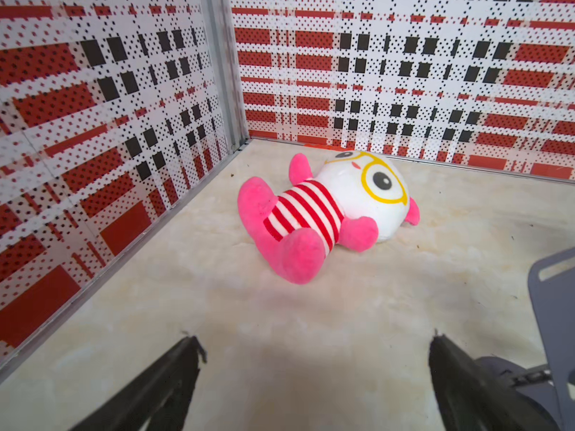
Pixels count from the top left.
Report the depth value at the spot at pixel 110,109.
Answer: About 31.5 cm.
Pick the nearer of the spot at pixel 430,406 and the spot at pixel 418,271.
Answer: The closer one is the spot at pixel 430,406.
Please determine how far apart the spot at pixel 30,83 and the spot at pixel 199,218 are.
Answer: Straight line: 18.7 cm.
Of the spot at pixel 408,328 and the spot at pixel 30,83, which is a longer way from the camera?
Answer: The farther one is the spot at pixel 30,83.
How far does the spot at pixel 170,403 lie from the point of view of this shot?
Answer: It's roughly 8.6 cm from the lens.
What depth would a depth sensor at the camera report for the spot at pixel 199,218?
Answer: Roughly 33.5 cm.
